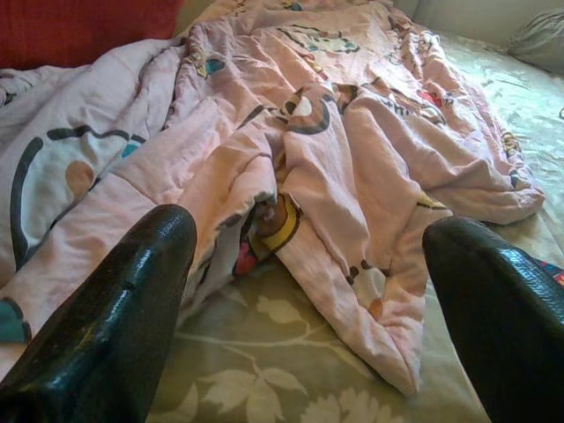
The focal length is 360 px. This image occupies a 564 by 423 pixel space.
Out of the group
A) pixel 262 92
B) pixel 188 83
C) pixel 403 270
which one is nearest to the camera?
pixel 403 270

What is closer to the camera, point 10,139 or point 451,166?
point 10,139

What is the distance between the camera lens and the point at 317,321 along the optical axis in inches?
12.70

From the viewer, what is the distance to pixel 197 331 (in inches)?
11.98

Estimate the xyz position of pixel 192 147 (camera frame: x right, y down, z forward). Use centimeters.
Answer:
(-10.7, -7.4, 42.2)

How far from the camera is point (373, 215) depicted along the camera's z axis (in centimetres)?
37.9

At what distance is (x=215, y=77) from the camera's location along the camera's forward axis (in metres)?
0.604

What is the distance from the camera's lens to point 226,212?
0.857 feet

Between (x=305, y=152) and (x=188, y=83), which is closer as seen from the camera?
(x=305, y=152)

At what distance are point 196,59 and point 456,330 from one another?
615 mm

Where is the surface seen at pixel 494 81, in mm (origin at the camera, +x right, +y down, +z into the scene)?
(634, -383, 1043)

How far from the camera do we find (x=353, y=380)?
30.3 cm

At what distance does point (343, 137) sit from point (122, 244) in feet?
1.227

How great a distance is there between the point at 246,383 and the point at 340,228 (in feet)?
0.528

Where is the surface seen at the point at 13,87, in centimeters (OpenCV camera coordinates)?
(-26.3, -12.0, 34.6)

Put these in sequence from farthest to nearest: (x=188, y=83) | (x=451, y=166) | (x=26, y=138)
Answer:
(x=188, y=83) → (x=451, y=166) → (x=26, y=138)

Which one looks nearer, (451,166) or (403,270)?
(403,270)

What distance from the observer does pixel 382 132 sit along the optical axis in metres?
0.427

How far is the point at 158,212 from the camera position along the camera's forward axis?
93mm

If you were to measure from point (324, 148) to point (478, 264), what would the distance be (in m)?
0.318

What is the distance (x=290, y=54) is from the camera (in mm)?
722

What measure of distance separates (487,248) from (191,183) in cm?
29.6

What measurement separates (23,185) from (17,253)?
58 mm
